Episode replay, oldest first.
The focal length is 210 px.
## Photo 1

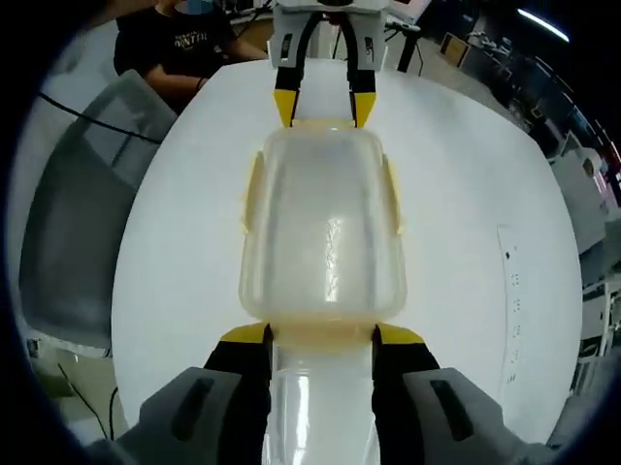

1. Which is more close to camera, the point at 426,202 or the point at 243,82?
The point at 426,202.
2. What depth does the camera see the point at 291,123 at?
17.6 centimetres.
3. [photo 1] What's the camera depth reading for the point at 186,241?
20.7 centimetres.
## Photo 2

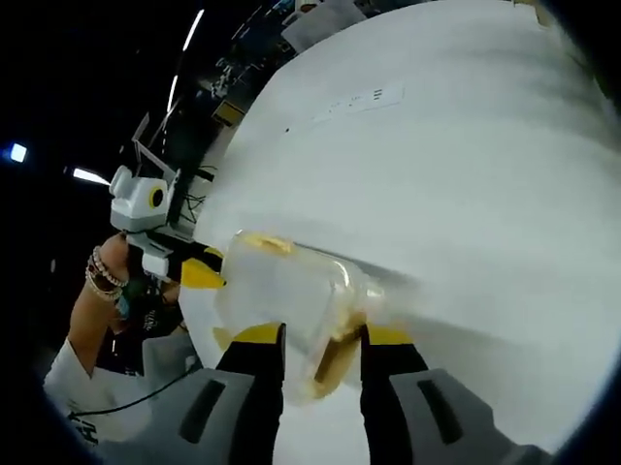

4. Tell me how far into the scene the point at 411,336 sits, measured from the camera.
14.0 centimetres.
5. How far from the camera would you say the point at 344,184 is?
24.0 centimetres.
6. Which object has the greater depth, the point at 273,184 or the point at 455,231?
The point at 273,184.
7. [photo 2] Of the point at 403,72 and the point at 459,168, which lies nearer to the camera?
The point at 459,168.
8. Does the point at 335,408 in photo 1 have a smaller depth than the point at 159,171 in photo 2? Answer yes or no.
Yes.
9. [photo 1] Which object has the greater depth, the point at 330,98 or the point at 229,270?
The point at 330,98.
